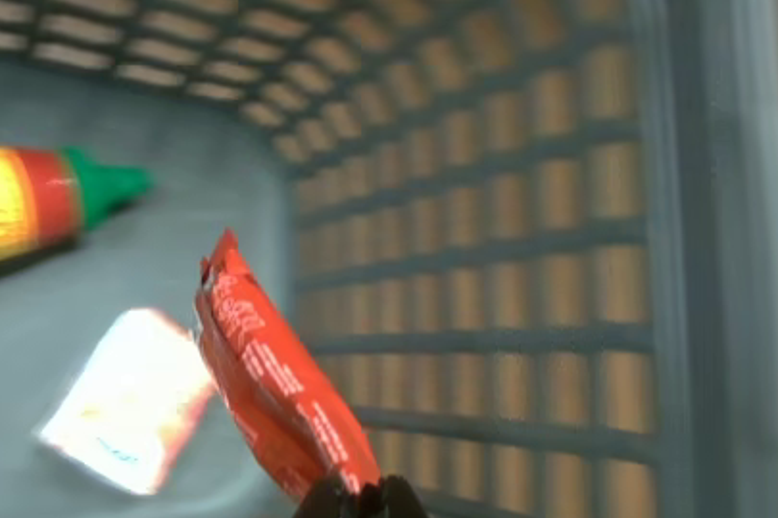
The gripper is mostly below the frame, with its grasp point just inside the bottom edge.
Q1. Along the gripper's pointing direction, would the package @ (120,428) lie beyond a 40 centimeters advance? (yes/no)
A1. no

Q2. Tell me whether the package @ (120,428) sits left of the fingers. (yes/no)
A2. yes

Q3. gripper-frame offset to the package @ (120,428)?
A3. left 11.8 centimeters, down 12.3 centimeters, forward 17.2 centimeters

